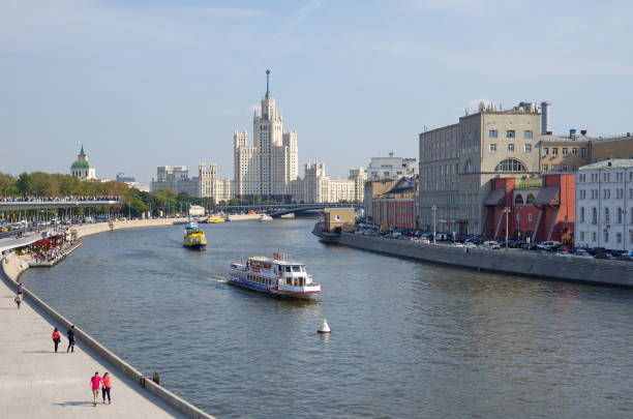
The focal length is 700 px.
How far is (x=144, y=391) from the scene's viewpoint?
29750mm

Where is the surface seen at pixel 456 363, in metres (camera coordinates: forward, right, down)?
(40.09, 7.98, 8.78)

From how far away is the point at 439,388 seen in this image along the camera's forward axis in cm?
3544

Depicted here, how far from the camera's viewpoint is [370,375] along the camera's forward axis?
37.7m

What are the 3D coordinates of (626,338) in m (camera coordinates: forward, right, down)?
(44.94, 19.77, 8.25)

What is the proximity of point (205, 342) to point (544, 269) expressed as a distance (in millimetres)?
43543

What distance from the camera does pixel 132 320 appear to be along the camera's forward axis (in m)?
52.2

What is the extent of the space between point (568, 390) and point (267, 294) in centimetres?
3680

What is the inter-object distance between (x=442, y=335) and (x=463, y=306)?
11729 mm

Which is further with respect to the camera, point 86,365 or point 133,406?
point 86,365

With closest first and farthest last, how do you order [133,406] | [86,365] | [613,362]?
[133,406]
[86,365]
[613,362]

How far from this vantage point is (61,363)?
34031mm

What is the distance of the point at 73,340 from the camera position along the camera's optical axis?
120 feet

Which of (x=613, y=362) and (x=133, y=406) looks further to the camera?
(x=613, y=362)

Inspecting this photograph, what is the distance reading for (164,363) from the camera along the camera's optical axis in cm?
3934

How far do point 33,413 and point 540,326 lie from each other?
3524cm

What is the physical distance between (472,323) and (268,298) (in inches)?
842

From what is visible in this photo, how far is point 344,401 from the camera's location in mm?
33156

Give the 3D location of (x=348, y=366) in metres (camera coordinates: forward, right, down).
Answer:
(39.31, 1.76, 8.78)

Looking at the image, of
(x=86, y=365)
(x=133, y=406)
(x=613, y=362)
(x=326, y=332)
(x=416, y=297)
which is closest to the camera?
(x=133, y=406)

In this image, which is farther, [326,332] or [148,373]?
[326,332]

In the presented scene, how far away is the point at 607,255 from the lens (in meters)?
73.2

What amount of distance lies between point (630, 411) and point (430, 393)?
9.05 m
